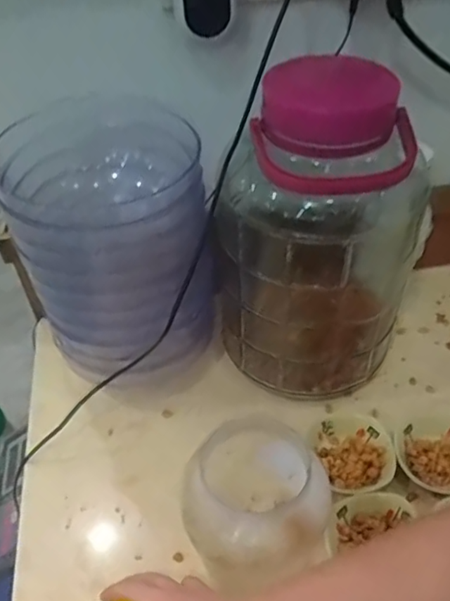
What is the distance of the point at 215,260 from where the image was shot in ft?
2.018

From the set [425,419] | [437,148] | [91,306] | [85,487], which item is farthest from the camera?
[437,148]

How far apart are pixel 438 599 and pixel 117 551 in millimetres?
349

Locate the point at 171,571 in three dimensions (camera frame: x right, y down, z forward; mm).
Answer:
(-54, 274, 541)

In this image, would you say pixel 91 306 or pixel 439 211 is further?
pixel 439 211

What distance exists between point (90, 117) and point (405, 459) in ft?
1.657

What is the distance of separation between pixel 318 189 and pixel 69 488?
0.415 m

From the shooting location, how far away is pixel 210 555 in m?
0.441

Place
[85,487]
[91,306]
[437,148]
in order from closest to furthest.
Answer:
[91,306] → [85,487] → [437,148]

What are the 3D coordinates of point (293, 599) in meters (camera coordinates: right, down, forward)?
(0.048, 0.210, 0.372)

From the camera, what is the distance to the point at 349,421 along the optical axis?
2.137ft

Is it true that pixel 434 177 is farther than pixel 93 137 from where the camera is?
Yes

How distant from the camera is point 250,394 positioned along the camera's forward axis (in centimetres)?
68.4

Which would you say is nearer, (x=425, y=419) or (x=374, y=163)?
(x=374, y=163)

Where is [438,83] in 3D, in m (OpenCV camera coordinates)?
(0.251, -0.252, 0.672)

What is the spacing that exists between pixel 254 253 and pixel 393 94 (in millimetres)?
187

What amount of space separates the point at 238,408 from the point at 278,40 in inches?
16.99

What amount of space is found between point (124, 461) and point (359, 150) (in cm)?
41.6

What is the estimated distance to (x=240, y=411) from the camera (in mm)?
677

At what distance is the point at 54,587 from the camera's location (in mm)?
529

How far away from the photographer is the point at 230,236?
0.571 m

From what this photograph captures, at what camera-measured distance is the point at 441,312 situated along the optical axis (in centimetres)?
79.9

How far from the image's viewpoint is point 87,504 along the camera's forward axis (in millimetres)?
596
